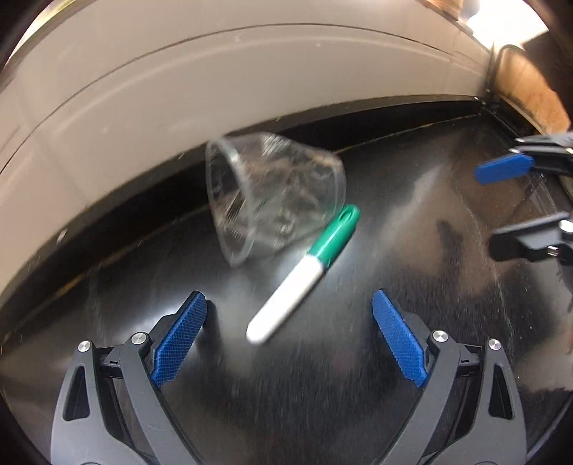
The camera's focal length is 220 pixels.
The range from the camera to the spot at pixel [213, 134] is 12.5cm.
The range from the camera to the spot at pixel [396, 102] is 17.3cm.
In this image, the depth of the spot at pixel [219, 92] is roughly 10.5cm.
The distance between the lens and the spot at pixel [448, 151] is 20.3cm.
